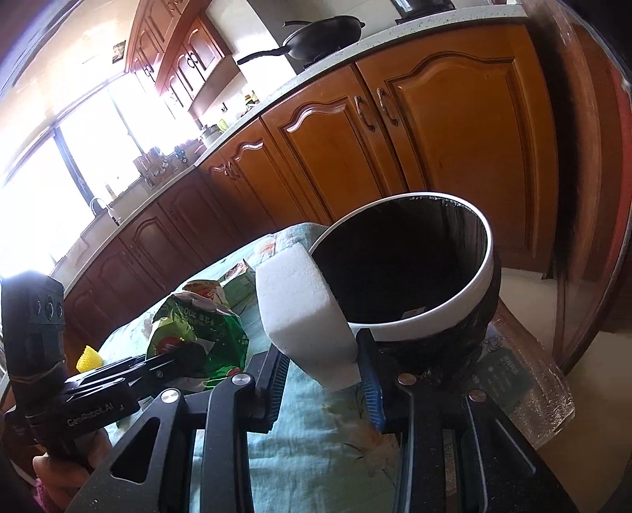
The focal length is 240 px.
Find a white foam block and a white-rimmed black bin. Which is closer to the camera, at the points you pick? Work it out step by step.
White foam block: at (303, 321), depth: about 8.7 cm
White-rimmed black bin: at (409, 266), depth: about 32.8 cm
Compare the depths: 8.7 < 32.8
Closer to the camera: white foam block
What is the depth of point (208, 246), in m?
1.548
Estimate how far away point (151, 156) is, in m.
1.398
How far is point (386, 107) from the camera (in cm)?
50.3
